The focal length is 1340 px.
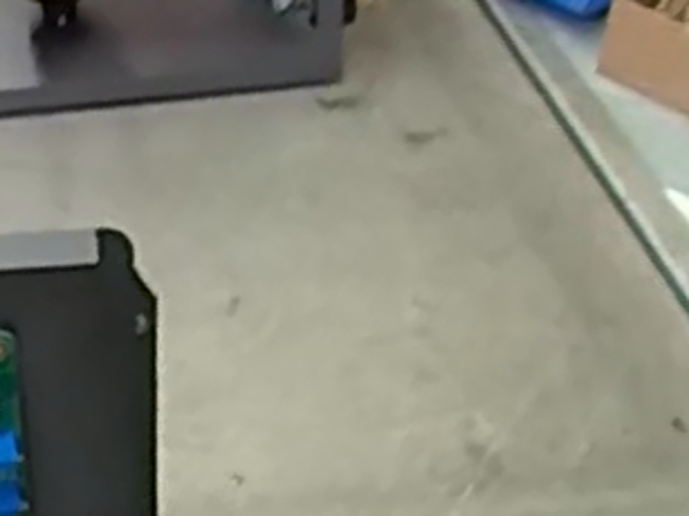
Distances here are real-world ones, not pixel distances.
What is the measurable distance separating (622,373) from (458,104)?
8.14 inches

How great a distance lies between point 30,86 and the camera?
0.740 m

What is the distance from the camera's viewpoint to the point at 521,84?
78.5 cm

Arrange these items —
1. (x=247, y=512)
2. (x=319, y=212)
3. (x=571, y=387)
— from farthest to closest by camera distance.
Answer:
(x=319, y=212) > (x=571, y=387) > (x=247, y=512)

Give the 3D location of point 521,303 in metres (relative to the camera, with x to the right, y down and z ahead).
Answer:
(0.080, 0.021, 0.644)

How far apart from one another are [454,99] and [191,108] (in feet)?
0.481

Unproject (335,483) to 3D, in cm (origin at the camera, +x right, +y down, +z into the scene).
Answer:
(-0.5, 8.9, 54.7)

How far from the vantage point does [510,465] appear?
0.567 metres

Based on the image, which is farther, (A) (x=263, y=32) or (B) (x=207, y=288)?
(A) (x=263, y=32)

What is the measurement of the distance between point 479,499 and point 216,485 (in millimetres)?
104

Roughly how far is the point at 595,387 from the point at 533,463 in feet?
0.193

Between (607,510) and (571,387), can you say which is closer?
(607,510)

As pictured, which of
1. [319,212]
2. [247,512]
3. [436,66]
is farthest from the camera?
[436,66]

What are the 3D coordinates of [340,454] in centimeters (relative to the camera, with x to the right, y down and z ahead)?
(-0.3, 8.0, 56.2)

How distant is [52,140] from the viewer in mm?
717

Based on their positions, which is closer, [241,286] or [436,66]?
[241,286]

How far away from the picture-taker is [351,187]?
0.707 meters

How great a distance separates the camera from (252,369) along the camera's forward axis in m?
0.603

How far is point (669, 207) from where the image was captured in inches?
27.91

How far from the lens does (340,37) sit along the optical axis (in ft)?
2.586

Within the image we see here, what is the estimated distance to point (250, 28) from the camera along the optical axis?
2.650ft

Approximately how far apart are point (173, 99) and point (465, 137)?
0.533ft

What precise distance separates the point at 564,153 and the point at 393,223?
115 mm
